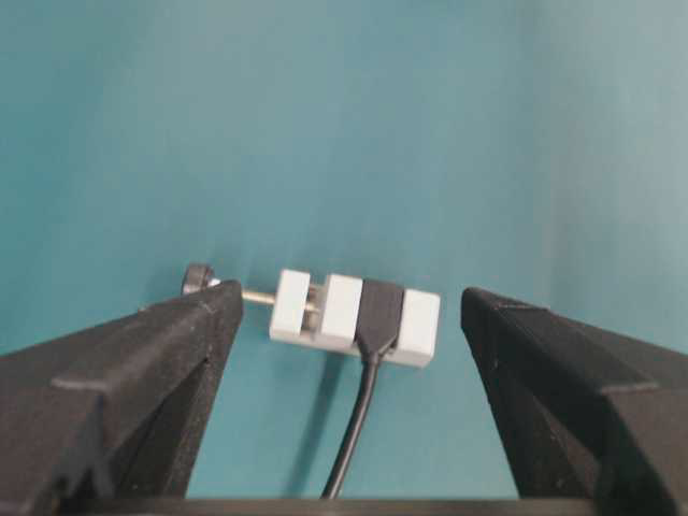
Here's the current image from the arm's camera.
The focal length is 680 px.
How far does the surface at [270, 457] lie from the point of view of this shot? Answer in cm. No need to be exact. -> About 27 cm.
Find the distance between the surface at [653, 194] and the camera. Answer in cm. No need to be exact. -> About 34 cm.
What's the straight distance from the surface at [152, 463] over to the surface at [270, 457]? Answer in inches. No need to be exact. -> About 6 in.
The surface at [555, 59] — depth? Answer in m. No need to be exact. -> About 0.36 m.
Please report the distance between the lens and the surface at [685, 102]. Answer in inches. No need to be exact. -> About 14 in.
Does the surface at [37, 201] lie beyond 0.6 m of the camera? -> No.
